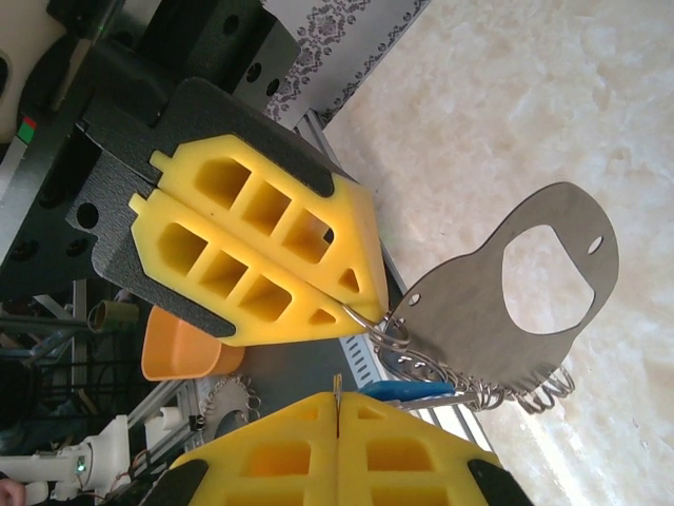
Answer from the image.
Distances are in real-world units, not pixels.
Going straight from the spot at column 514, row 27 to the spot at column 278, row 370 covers 57.4 cm.
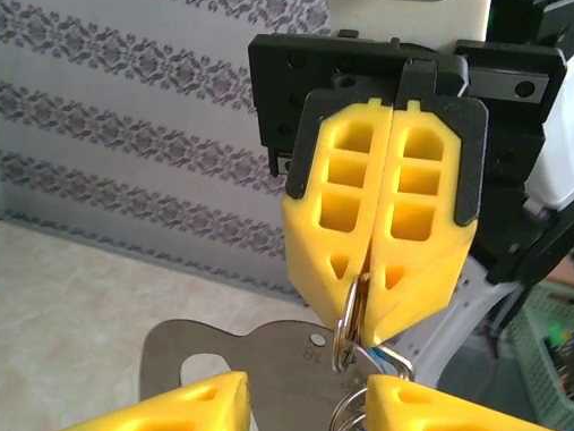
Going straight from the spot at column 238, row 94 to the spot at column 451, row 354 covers 49.5 cm.
